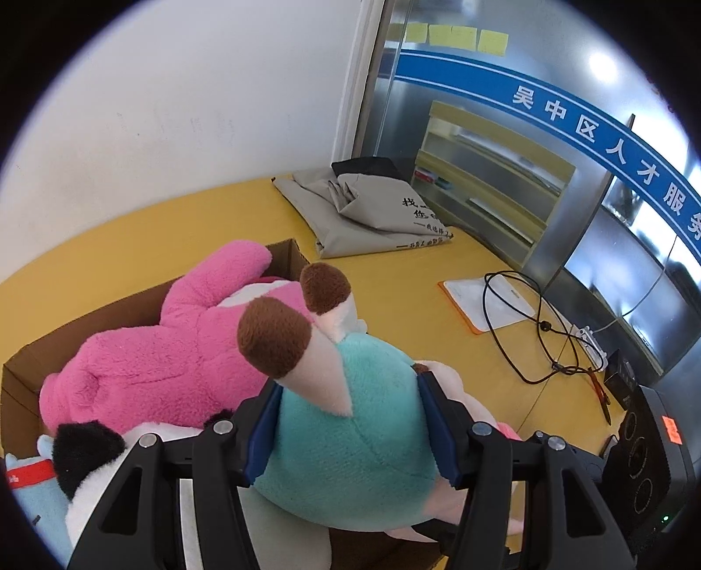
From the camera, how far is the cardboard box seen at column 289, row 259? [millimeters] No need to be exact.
326 mm

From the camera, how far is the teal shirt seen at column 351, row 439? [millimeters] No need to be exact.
85 mm

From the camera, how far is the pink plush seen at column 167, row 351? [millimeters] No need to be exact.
163 mm

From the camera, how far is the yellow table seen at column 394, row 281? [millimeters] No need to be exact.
432 mm

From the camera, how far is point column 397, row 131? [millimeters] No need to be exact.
679 mm

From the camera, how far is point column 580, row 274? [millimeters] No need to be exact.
426 mm

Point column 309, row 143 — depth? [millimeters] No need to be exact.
663 mm

